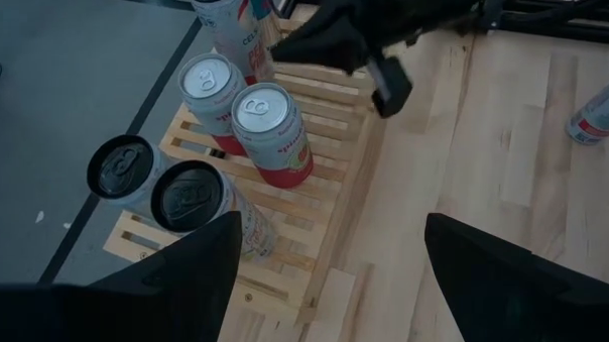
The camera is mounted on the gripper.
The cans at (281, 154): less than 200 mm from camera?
No.
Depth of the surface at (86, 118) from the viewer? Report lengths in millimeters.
Around 1844 mm.
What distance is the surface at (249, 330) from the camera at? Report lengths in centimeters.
Around 48.6 cm.
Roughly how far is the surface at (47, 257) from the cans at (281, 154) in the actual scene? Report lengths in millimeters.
Around 1773 mm.
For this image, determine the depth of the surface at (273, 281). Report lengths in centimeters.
Around 34.0 cm.
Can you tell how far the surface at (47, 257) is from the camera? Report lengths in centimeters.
Around 155.1 cm.
